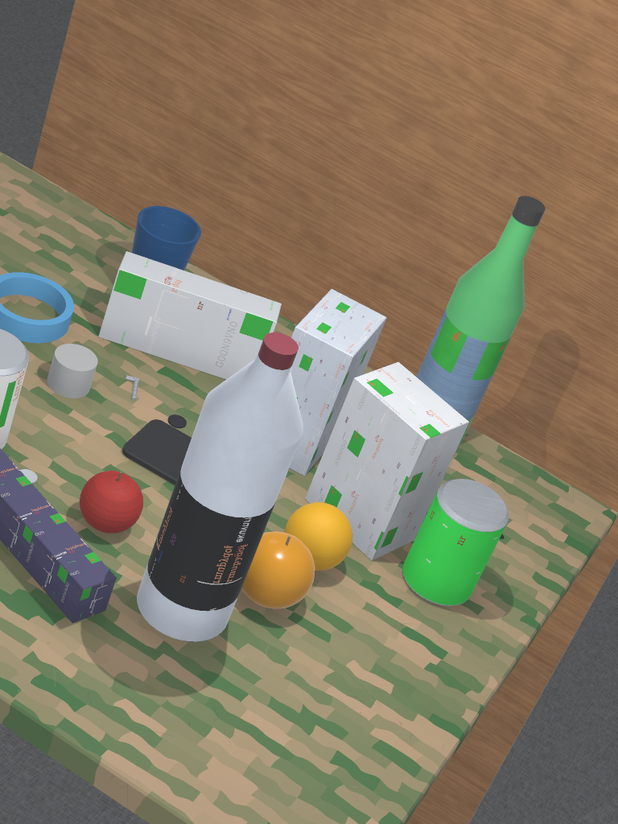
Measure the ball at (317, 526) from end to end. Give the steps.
True span ≈ 6.4 cm
Edge pixels: (302, 507), (343, 559)
Span in the image = sqrt((343 - 302)^2 + (559 - 507)^2) = 66 px
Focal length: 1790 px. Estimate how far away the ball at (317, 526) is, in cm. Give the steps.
Distance from the camera = focal length * true span / span in the image = 1790 * 6.4 / 66 = 173.6 cm
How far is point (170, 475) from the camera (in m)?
1.788
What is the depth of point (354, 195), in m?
2.281
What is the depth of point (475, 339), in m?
1.892
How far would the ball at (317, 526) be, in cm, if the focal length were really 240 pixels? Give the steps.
Distance from the camera = focal length * true span / span in the image = 240 * 6.4 / 66 = 23.3 cm
